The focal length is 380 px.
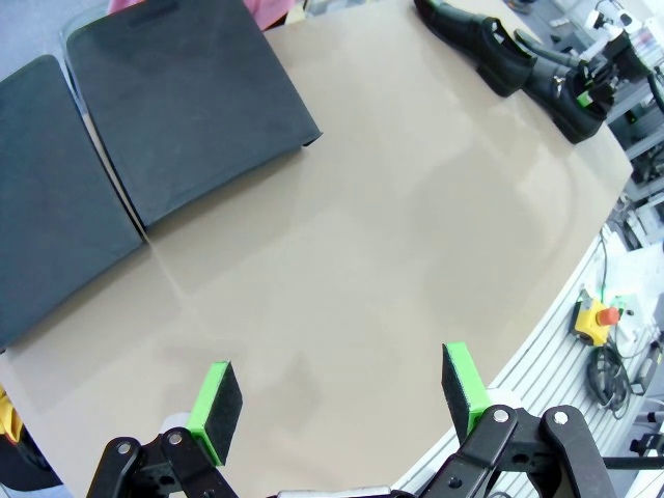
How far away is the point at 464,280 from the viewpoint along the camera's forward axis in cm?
47.6

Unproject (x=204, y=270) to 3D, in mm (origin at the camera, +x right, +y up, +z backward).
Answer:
(-139, -17, -392)

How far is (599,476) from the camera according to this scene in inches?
2.45

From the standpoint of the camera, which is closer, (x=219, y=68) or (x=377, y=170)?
(x=219, y=68)

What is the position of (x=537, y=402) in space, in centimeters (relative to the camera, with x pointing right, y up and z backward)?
(39.6, -28.5, -61.7)

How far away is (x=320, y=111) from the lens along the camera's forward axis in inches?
19.08

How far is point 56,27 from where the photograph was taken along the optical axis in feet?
4.25

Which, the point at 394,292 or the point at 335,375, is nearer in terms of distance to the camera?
the point at 335,375

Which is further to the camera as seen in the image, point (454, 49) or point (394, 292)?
point (454, 49)

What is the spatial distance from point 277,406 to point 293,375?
0.04 metres

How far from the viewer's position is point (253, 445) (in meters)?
0.35

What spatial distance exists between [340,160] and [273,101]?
125mm

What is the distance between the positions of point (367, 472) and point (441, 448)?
0.23m

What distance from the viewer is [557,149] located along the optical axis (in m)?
0.61

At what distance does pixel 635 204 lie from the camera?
2.03m

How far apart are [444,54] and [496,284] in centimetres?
41.7

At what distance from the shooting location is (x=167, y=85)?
339 millimetres
